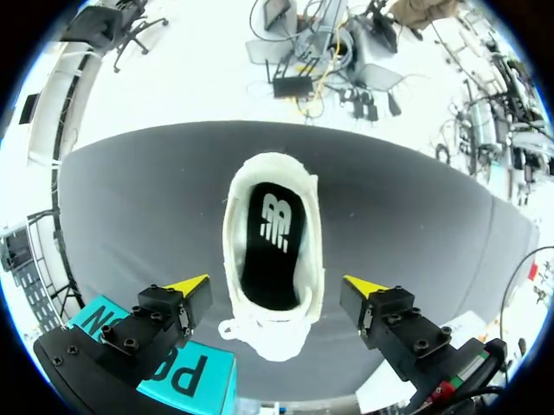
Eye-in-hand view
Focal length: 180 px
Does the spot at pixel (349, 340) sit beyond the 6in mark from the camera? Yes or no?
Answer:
yes
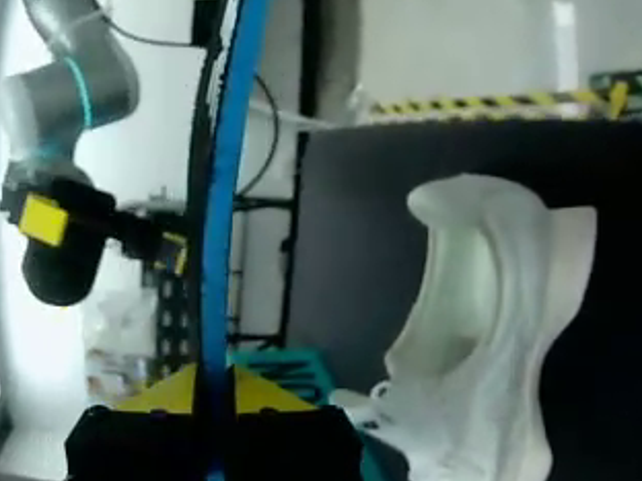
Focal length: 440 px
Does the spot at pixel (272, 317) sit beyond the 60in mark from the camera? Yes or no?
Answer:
yes
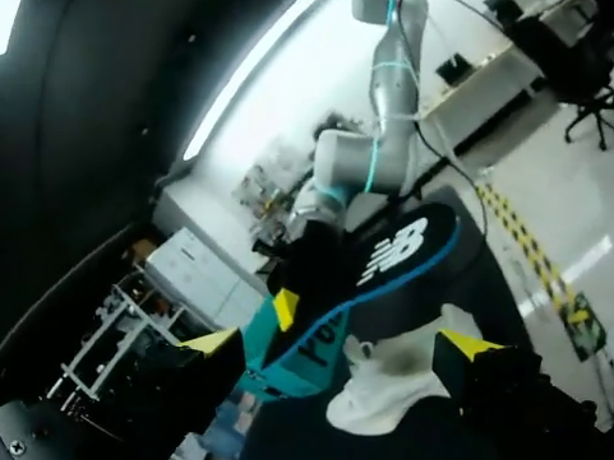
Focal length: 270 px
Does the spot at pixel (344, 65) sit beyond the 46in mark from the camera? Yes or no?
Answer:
yes
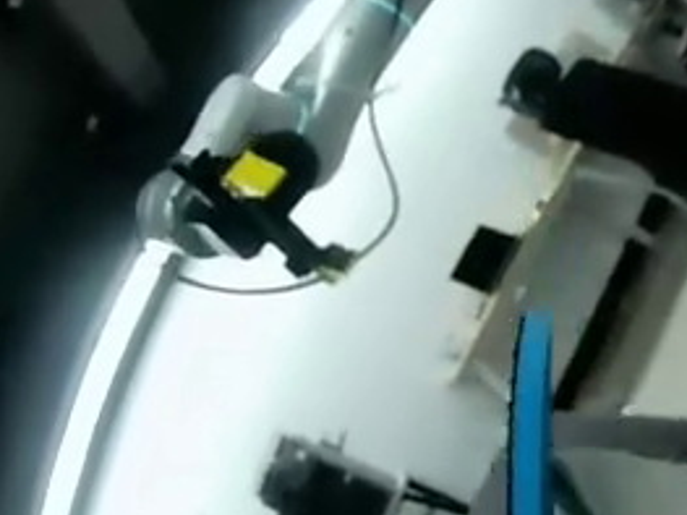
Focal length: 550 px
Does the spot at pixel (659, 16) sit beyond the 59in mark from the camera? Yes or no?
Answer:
yes
